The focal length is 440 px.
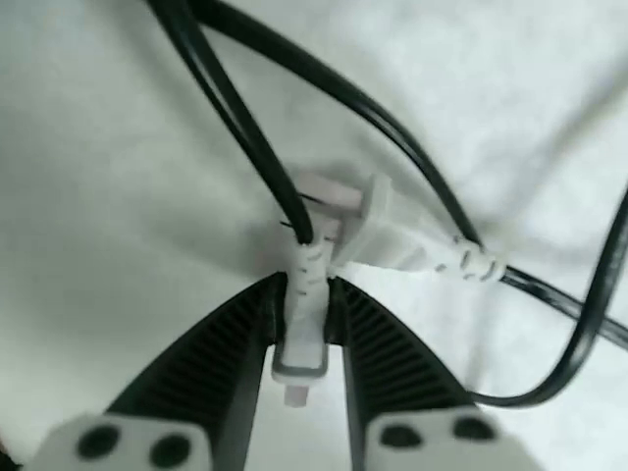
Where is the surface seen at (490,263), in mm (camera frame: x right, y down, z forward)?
(47, 9, 115)

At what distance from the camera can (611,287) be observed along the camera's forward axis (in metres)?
0.097

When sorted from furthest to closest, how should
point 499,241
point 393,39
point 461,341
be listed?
point 461,341 → point 499,241 → point 393,39

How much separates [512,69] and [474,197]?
3.1 cm

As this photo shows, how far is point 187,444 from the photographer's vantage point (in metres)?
0.074

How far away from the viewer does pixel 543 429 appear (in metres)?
0.160

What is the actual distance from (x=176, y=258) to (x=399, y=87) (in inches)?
2.83

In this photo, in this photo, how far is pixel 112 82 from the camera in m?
0.096

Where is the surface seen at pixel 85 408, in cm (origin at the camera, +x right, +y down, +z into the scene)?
(-7.7, 6.2, 15.5)

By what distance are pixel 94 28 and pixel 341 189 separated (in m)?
0.061

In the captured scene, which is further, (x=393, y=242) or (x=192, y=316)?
(x=192, y=316)

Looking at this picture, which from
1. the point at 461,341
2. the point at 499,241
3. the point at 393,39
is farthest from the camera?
the point at 461,341

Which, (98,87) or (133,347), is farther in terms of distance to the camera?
(133,347)

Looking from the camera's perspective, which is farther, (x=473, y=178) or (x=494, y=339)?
(x=494, y=339)

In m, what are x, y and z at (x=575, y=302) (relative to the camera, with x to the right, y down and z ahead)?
(0.075, 0.021, 0.126)

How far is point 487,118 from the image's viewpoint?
0.327ft

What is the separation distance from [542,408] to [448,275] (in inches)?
2.85

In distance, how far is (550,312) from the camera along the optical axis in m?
0.130

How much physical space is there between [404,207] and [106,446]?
0.243 ft

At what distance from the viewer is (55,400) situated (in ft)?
0.501

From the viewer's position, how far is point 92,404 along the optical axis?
0.504 feet

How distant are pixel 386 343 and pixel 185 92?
0.232ft

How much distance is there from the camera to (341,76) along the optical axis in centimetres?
8.9
